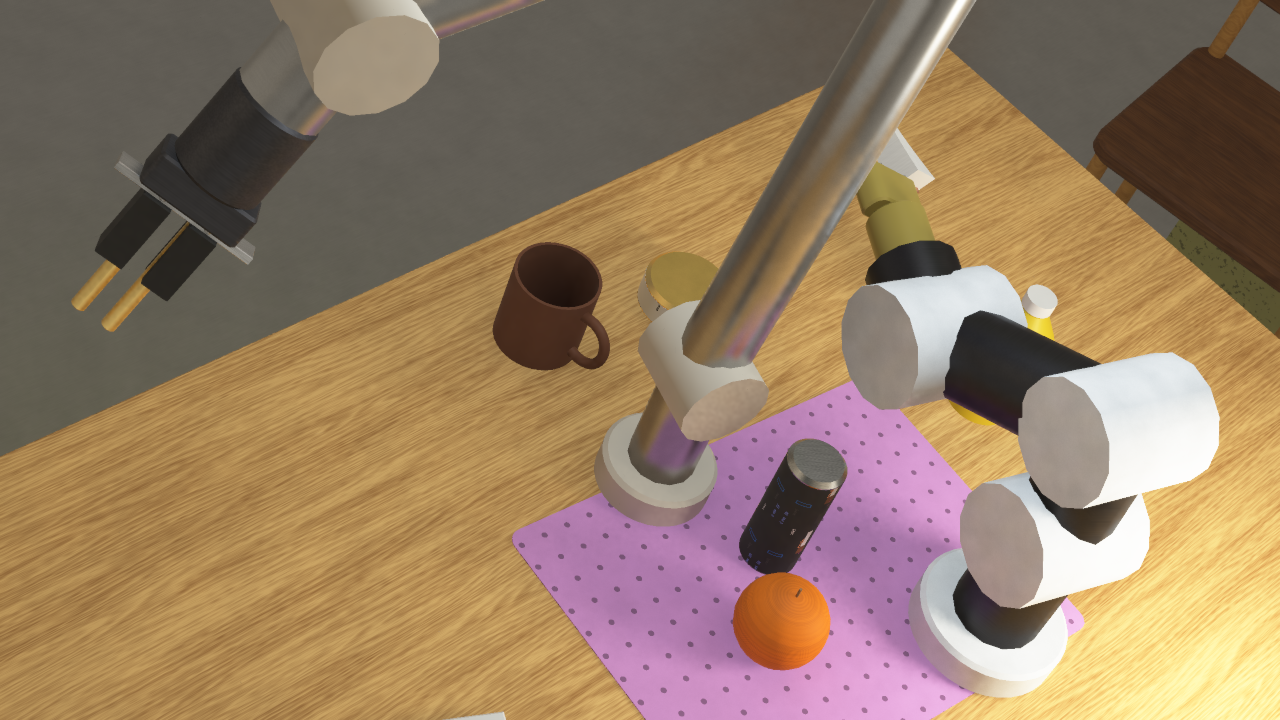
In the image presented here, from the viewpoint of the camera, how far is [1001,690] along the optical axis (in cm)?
174.3

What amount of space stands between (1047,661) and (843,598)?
18.1 centimetres

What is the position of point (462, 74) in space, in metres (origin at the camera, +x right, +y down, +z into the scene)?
(-0.305, -0.491, 3.521)

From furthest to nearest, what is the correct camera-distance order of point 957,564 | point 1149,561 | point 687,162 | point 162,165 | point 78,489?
point 687,162 → point 1149,561 → point 957,564 → point 78,489 → point 162,165

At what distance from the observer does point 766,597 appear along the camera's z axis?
5.468ft

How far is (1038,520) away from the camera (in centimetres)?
162.0

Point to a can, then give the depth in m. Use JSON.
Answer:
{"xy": [793, 506], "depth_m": 1.697}

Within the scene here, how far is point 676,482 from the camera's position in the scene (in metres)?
1.761

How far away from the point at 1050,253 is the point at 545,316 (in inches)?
25.16

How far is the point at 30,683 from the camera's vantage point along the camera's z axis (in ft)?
4.945

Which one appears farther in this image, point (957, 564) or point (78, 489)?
point (957, 564)

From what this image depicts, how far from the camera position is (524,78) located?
356.1 centimetres

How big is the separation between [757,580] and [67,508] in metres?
0.558

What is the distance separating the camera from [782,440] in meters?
1.879

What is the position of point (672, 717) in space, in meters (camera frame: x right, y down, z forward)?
(0.026, 0.288, 1.648)

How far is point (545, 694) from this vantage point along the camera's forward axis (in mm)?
1629

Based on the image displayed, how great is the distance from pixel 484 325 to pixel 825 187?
18.23 inches

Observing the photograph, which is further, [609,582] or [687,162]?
[687,162]
